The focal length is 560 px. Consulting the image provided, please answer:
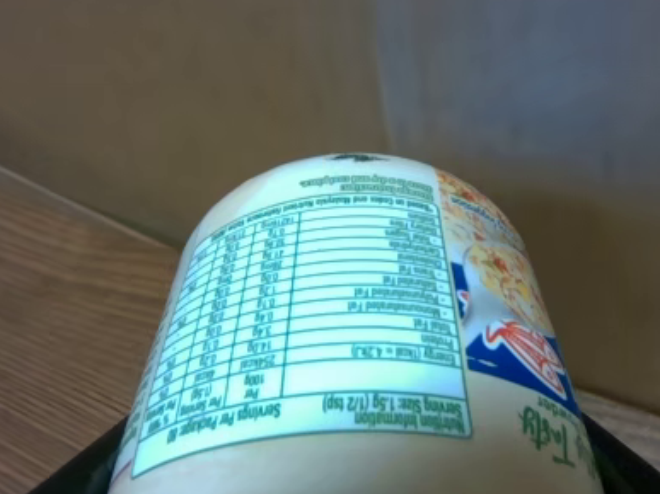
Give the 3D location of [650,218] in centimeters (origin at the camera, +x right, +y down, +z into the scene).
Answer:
(10.1, -0.9, 16.6)

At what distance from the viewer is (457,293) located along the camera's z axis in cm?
7.3

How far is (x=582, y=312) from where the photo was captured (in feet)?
0.704

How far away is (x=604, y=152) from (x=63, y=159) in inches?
13.40

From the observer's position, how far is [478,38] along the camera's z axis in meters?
0.152

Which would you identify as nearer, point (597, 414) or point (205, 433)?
point (205, 433)

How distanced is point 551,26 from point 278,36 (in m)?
0.094

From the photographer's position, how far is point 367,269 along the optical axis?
2.88 inches

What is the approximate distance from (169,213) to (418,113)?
0.215m

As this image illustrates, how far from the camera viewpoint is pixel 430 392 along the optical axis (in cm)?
6.2

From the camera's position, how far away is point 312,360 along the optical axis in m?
0.065

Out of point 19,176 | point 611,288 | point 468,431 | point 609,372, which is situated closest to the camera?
point 468,431

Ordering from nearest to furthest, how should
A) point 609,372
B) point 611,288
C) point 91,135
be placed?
1. point 611,288
2. point 609,372
3. point 91,135

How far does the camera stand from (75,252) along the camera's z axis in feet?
1.243

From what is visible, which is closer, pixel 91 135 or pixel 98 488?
pixel 98 488

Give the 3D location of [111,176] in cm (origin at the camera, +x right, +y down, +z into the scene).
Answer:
(-13.6, -4.4, 35.5)

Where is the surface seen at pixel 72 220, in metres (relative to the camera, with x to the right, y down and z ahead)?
(-0.180, -0.019, 0.403)

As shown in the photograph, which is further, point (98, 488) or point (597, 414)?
point (597, 414)

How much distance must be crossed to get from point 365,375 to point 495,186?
5.64 inches

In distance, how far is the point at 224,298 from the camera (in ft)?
0.253

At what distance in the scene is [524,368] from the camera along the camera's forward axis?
0.069 metres

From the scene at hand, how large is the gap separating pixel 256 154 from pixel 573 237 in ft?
0.464
